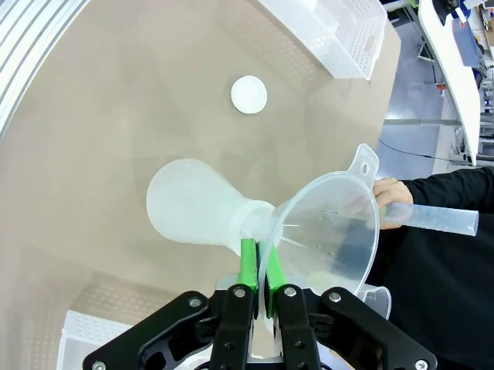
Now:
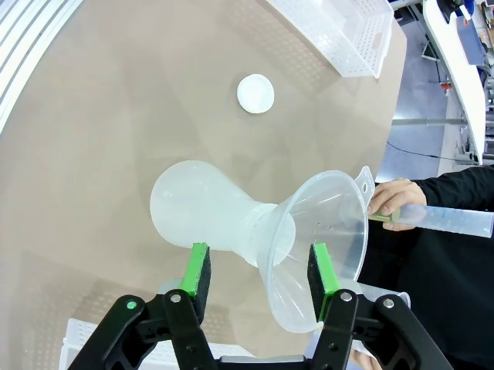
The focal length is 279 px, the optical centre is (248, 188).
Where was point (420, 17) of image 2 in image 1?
[415, 18]
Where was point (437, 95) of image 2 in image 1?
[432, 96]
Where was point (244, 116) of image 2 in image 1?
[237, 116]
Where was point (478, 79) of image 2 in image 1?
[473, 80]
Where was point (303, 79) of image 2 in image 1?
[296, 80]
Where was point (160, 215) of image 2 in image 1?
[156, 211]
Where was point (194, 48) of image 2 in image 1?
[189, 50]
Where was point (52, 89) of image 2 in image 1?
[53, 89]
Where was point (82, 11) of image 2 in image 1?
[82, 13]
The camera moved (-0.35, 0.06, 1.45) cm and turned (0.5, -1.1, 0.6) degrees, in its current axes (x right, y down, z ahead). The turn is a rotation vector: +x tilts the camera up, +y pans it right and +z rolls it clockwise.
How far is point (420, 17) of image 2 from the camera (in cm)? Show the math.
In image 1: (415, 18)
Lens distortion: too large to triangulate
Estimated depth ≈ 92.2 cm
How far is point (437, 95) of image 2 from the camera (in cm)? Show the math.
In image 1: (432, 96)
Lens distortion: too large to triangulate
Estimated depth ≈ 288.3 cm
